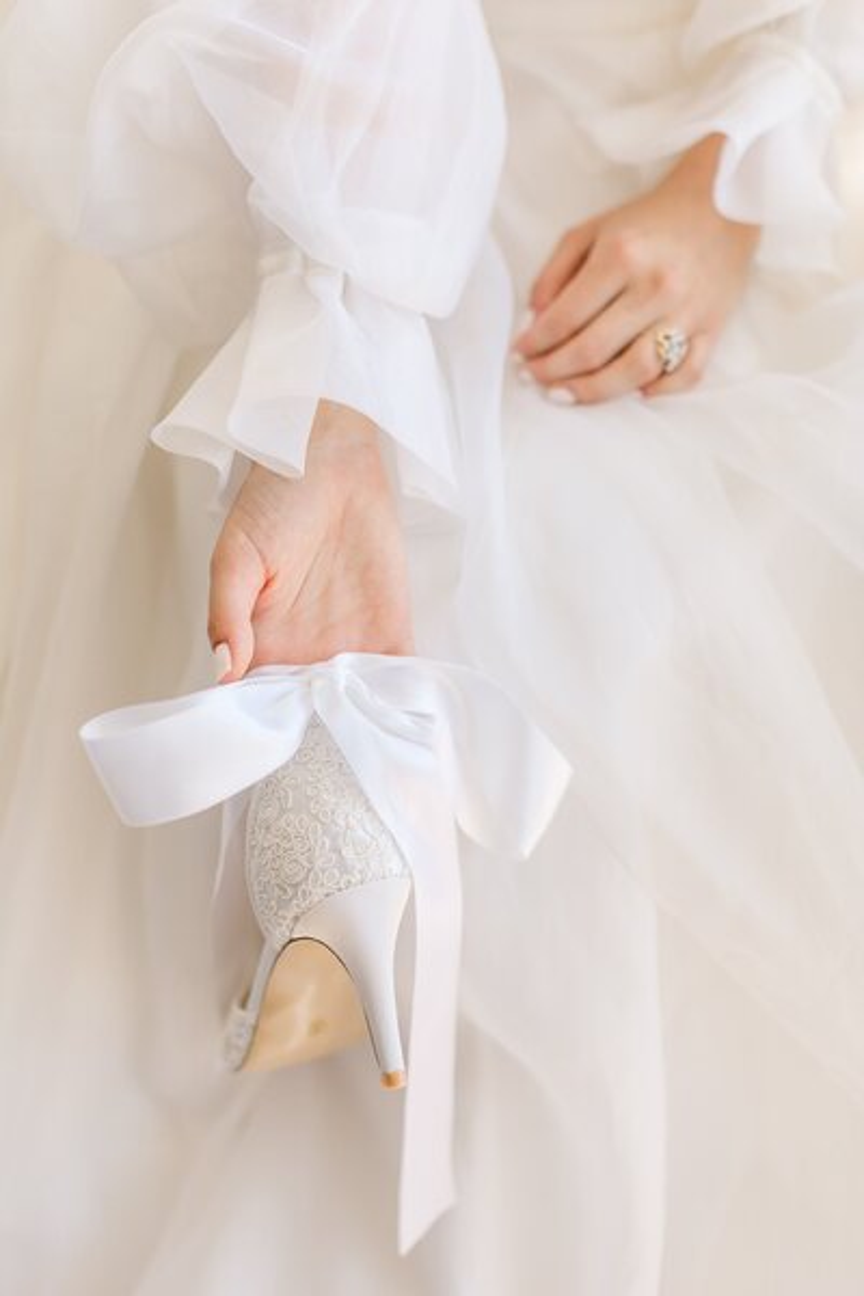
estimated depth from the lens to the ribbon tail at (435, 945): 106.2 centimetres
